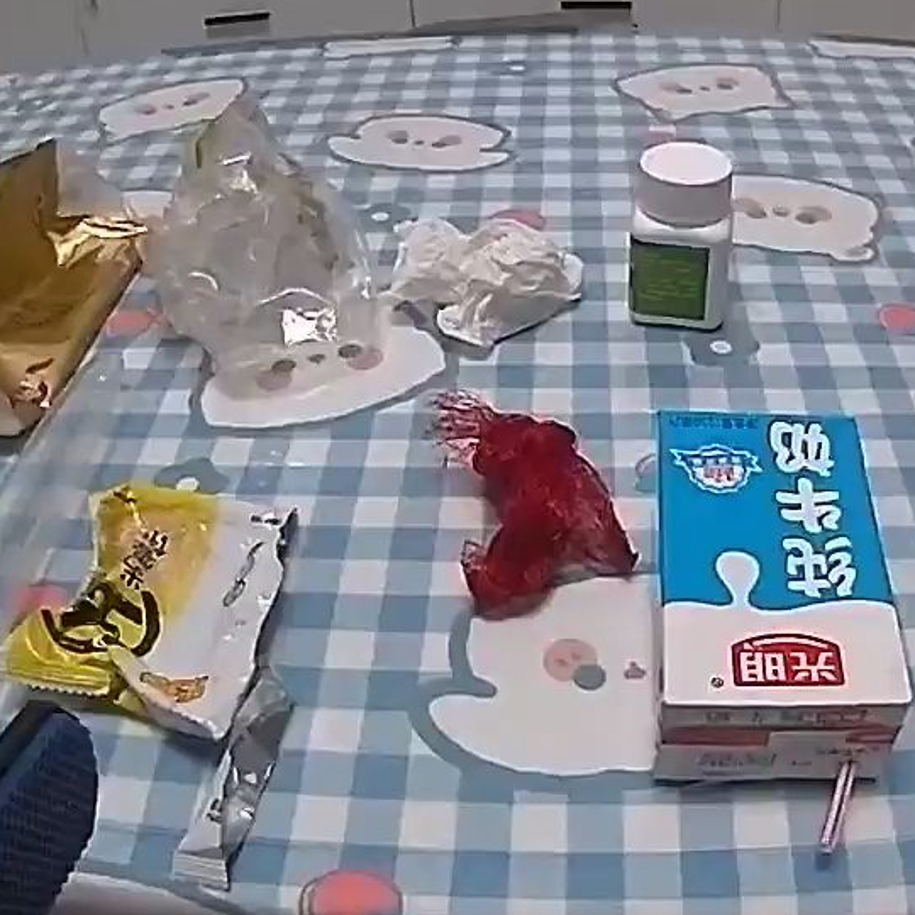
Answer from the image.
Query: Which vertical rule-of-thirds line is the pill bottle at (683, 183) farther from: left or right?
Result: Left.
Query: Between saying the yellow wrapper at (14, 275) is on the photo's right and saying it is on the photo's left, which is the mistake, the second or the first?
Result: The first.
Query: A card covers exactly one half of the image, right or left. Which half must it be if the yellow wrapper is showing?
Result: Right.
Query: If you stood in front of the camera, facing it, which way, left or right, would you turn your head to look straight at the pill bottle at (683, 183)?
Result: Left.
